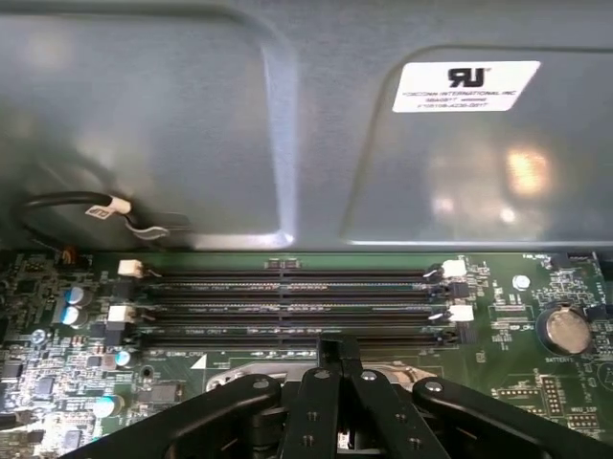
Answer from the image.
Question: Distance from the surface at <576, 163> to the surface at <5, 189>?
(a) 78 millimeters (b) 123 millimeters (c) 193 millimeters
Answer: c

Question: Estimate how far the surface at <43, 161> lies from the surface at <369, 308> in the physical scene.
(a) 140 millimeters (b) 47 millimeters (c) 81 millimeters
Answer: a

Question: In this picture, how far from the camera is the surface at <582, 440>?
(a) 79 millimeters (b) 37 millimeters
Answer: a

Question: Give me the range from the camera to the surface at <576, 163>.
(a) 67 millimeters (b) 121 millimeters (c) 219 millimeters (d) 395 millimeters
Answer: b

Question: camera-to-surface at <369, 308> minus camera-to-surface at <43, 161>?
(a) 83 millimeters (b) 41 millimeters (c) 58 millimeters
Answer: c

